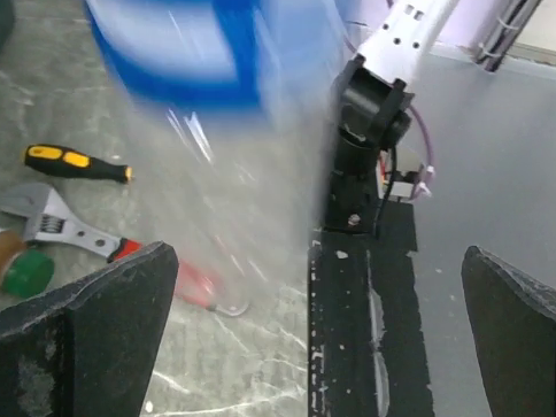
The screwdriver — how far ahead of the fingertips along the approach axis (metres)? 0.251 meters
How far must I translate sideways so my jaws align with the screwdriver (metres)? left 0.273 meters
